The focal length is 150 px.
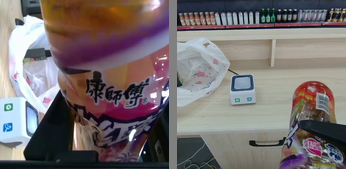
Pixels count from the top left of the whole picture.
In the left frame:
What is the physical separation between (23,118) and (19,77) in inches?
6.65

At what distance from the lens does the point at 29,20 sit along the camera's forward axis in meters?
0.428

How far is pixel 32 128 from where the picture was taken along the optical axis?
1.082 feet

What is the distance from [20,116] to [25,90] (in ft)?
0.495

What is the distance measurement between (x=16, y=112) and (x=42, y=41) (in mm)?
382

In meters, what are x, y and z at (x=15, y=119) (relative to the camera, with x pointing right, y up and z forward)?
(-0.129, -0.067, 0.298)

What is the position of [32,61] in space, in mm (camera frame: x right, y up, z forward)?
(-210, 95, 645)

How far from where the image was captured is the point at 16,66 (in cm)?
42.2

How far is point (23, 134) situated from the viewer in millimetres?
288

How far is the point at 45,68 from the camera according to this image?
696 mm

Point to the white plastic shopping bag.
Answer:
[17, 47]

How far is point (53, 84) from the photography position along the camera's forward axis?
677 millimetres

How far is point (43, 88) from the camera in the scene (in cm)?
68.2

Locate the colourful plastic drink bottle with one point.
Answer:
[117, 61]

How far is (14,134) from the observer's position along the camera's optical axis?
0.936 feet
